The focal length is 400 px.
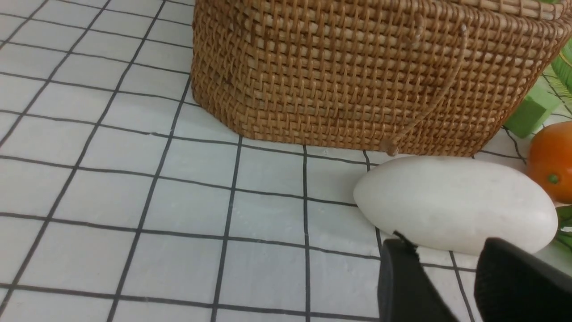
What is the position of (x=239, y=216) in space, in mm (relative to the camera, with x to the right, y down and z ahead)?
(-29, 31, 247)

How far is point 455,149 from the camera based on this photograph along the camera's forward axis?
0.325 meters

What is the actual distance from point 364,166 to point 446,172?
0.230ft

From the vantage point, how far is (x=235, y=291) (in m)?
0.213

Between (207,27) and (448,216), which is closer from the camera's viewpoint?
(448,216)

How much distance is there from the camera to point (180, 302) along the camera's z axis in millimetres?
203

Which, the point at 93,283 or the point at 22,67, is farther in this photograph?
the point at 22,67

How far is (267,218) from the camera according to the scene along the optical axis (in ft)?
0.821

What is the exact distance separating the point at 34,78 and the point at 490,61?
321 millimetres

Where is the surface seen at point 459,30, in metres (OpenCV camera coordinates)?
(0.104, -0.083, 0.247)

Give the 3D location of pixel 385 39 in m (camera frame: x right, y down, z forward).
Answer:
(0.060, -0.078, 0.247)

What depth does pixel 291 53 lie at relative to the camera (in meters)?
0.249

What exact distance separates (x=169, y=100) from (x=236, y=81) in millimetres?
70

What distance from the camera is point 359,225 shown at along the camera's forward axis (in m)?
0.261

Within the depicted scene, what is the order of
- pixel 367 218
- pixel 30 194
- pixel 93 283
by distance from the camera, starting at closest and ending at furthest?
pixel 93 283 → pixel 30 194 → pixel 367 218

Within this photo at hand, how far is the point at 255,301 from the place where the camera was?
21.1 centimetres

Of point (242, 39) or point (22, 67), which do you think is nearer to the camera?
point (242, 39)

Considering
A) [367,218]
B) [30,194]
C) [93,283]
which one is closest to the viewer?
[93,283]

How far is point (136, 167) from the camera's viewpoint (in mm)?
258

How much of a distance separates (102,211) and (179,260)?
0.178 feet

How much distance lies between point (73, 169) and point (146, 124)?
5.9cm

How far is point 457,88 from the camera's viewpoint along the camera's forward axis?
0.276 m

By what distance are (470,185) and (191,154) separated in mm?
178
